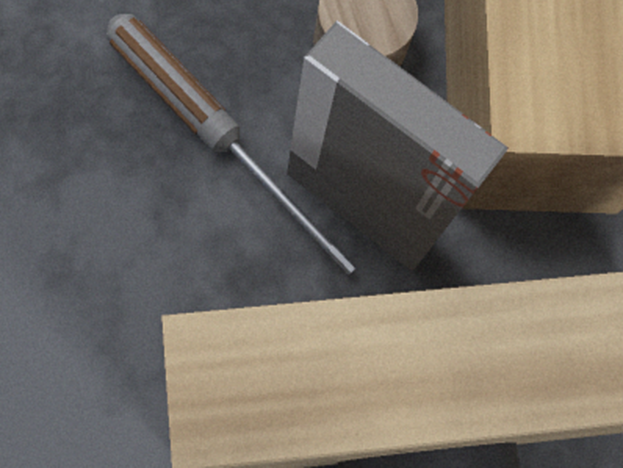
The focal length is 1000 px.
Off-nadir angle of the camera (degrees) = 15
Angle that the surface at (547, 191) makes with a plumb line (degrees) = 0
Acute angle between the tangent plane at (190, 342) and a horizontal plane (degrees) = 0
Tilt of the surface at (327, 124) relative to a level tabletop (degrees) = 90
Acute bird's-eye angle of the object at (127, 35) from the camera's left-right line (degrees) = 47
